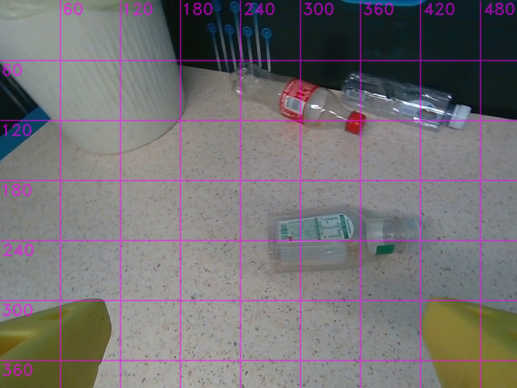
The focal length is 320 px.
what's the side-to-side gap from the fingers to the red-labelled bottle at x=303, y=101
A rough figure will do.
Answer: 0.06 m right
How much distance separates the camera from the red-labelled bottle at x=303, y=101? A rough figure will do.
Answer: ~0.47 m
